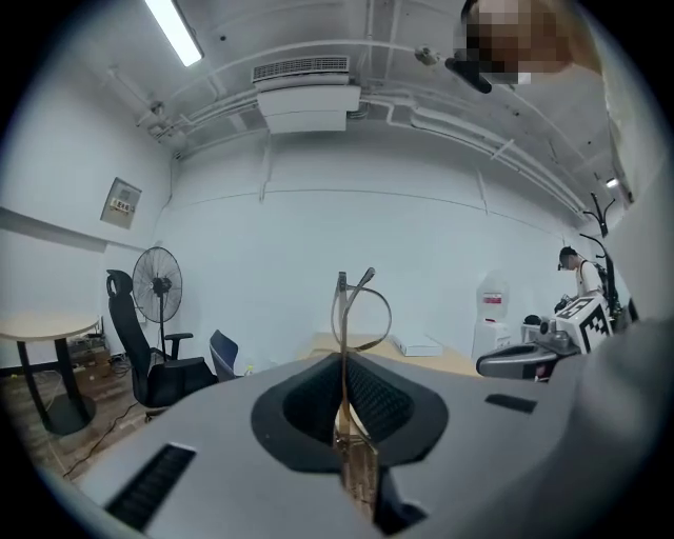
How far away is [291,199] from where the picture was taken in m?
1.50

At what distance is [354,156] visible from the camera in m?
1.56

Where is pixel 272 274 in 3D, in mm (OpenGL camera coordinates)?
(-621, -29, -1410)

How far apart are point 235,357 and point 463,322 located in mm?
2030

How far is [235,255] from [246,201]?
0.61 metres

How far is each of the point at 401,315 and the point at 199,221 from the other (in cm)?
245.6

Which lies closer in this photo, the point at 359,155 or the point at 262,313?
the point at 262,313

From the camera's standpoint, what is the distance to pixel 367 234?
1.43 m

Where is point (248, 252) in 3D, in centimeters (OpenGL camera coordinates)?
(-90.2, 18.9, -144.3)

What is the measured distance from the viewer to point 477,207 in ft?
4.74

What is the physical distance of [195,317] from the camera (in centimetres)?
137.1

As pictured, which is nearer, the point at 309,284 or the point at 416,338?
the point at 416,338

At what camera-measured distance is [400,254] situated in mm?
1401

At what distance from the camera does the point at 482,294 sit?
1.25 meters

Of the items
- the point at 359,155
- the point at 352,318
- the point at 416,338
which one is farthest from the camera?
the point at 359,155

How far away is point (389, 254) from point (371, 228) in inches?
11.34

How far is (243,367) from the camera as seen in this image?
1303mm

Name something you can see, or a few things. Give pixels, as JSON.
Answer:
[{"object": "thin metal-rimmed glasses", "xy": [360, 311]}]
